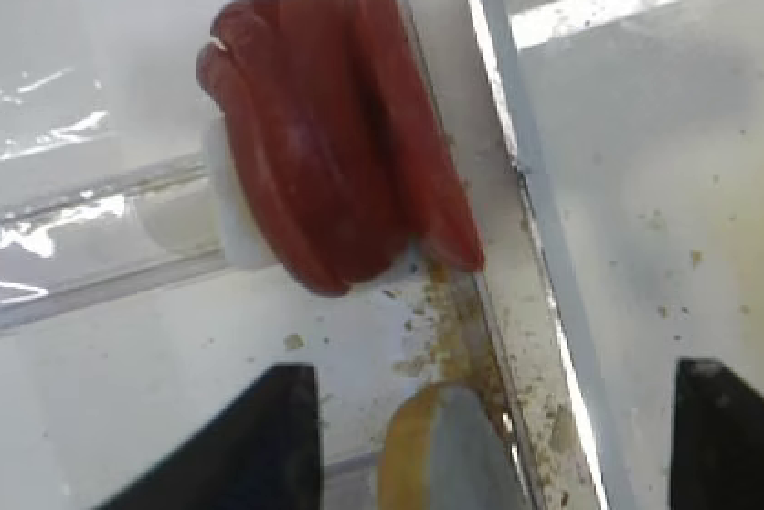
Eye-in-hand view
the tomato slice at <428, 183> distance along gripper axis	100mm
the tomato slice at <428, 183> lateral offset	15mm to the left
